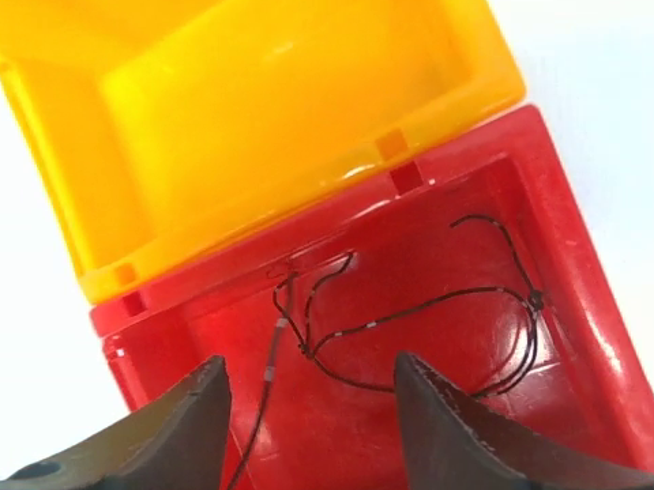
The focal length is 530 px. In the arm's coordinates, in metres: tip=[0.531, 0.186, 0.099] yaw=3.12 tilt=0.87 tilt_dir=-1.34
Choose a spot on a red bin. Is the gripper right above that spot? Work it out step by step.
Red bin: at (587, 323)
Going straight down, the gripper lands at: (365, 336)
Gap right in the image: about 0.072 m
Gap up in the image: about 0.013 m
Image right, in the arm's axes = (cos(yaw), sin(yaw)) = (cos(3.12), sin(3.12)) = (-1.000, 0.022)
Image up, in the arm's axes = (-sin(yaw), cos(yaw)) = (-0.022, -1.000)
Move = gap right * image right + gap up * image up = 0.072 * (-1.000, 0.022) + 0.013 * (-0.022, -1.000) = (-0.072, -0.011) m
Goal = tip + move = (0.531, 0.186) + (-0.072, -0.011) = (0.459, 0.175) m
Length of the move = sqrt((-0.072)^2 + (-0.011)^2) = 0.073 m
Lined up (within 0.02 m)? 0.073 >= 0.02, so no
